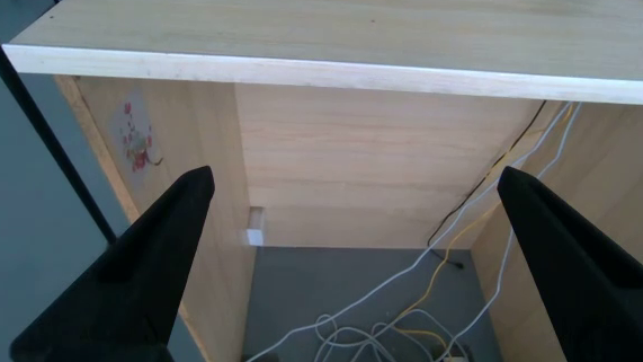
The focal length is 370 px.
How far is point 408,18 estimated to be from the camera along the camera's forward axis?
11.30 inches

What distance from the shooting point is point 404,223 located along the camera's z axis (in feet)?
3.83

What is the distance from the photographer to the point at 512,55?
0.25 meters

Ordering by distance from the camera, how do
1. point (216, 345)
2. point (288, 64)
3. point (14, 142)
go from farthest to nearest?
point (14, 142) > point (216, 345) > point (288, 64)

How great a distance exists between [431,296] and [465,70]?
3.493 feet

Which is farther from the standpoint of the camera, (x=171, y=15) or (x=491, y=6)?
(x=491, y=6)

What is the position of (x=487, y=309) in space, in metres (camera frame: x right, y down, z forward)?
(0.516, 0.400, 1.136)

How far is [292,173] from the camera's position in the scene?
1.01 m

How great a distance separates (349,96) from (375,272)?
615mm

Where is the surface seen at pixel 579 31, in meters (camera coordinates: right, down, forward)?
(0.204, -0.118, 0.293)

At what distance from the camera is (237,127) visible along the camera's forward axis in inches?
33.72

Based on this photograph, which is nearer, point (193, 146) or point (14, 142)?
point (193, 146)

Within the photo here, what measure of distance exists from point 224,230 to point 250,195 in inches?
12.12

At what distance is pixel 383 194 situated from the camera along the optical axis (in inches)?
42.21

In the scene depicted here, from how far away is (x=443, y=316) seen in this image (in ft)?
3.68

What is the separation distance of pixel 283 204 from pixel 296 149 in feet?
0.71

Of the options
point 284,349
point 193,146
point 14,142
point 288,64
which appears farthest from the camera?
point 14,142

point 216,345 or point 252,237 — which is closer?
point 216,345

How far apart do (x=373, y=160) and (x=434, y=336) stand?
55.7 cm

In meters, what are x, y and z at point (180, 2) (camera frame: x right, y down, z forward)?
(-0.102, -0.129, 0.280)

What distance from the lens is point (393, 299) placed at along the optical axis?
1.15 meters

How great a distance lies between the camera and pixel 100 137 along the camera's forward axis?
0.30 meters

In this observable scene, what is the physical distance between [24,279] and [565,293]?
55.74 inches
